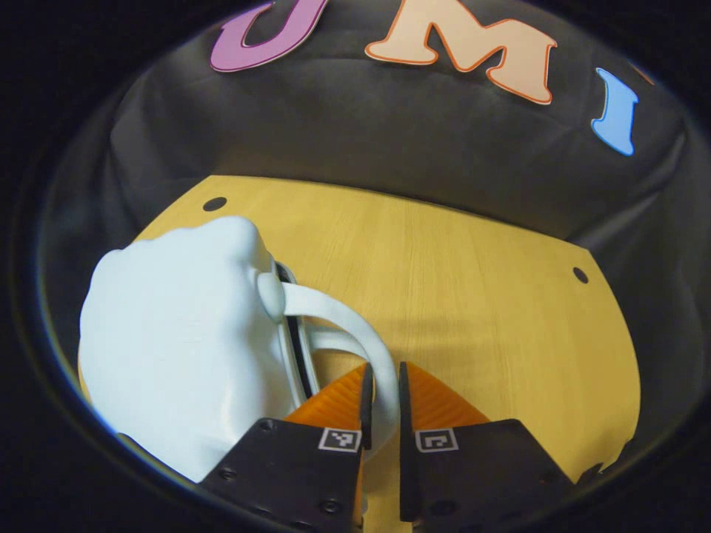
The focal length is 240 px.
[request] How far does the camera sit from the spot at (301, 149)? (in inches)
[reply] 16.5
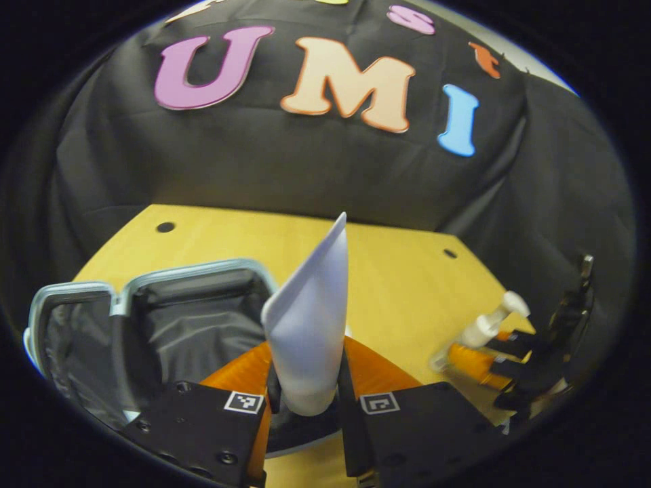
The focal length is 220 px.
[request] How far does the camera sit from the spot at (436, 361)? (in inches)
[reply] 10.7
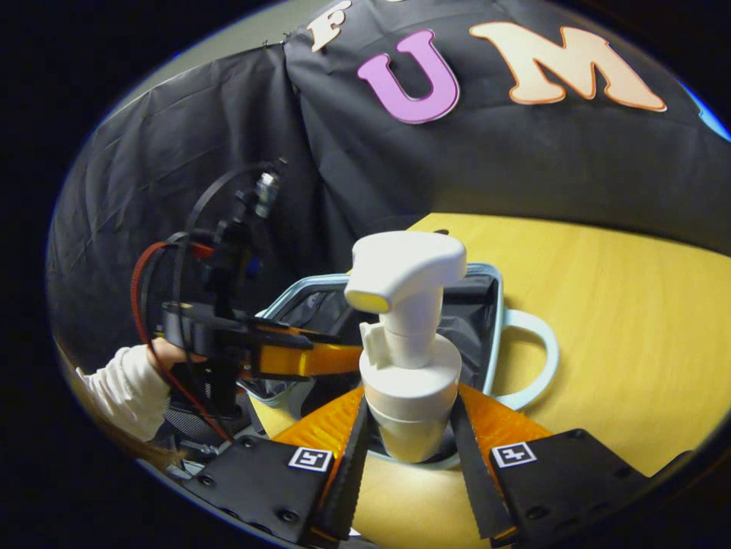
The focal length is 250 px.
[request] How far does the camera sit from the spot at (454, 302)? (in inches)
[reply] 15.2
